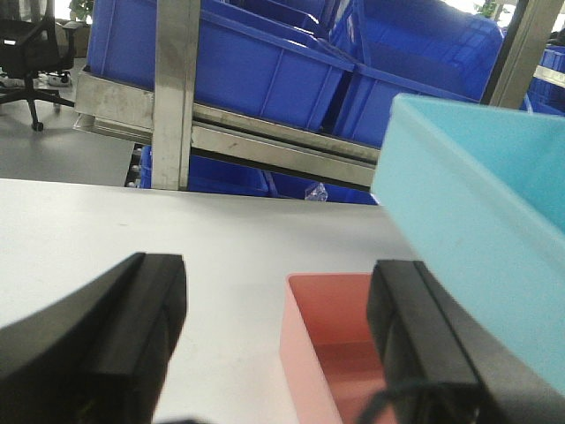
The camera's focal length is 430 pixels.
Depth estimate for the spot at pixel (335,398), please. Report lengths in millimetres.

I'd say 457 millimetres.

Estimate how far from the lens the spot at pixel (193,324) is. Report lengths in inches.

Close to 20.0 inches.

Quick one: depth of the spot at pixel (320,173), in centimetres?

Roughly 86.3 centimetres.

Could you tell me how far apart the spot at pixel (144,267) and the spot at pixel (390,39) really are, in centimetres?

Close to 107.0 centimetres.

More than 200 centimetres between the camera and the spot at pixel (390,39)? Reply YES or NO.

NO

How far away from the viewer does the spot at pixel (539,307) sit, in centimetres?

Estimated at 17.7 centimetres.

